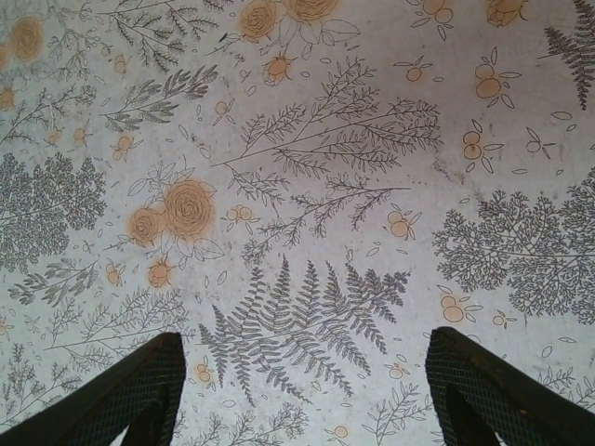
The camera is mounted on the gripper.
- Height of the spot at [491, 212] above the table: 0.0 centimeters.
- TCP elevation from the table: 14.0 centimeters.
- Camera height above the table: 23.1 centimeters.
